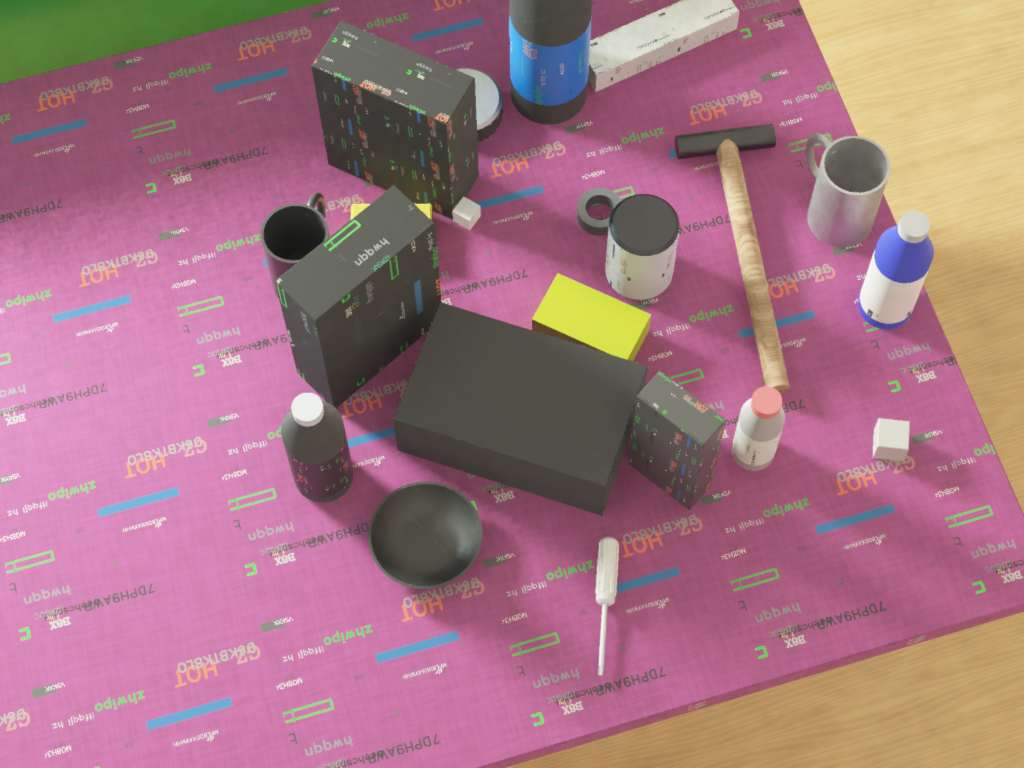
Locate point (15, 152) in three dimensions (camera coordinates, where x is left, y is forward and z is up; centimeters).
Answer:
(56.1, 225.3, 26.2)

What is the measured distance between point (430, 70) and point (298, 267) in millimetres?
268

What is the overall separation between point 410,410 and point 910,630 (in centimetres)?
55.2

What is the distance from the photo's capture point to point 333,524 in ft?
6.774

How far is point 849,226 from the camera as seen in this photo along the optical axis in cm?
215.3

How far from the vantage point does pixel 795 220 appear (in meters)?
2.211

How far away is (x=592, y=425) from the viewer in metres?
2.017

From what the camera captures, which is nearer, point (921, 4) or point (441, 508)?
point (441, 508)

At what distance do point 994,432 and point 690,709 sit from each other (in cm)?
125.4

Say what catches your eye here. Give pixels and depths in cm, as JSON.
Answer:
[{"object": "hammer", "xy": [744, 232], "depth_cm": 217.6}]

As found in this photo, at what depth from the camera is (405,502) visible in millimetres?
2061

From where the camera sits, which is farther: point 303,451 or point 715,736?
point 715,736

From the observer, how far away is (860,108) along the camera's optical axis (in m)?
3.333

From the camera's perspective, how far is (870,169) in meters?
2.159

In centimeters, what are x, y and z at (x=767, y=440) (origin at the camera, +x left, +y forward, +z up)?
(-25.8, 201.4, -5.7)

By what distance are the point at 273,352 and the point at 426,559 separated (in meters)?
0.291

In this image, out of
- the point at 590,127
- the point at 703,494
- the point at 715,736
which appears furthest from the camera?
the point at 715,736

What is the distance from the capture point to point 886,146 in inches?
130.01
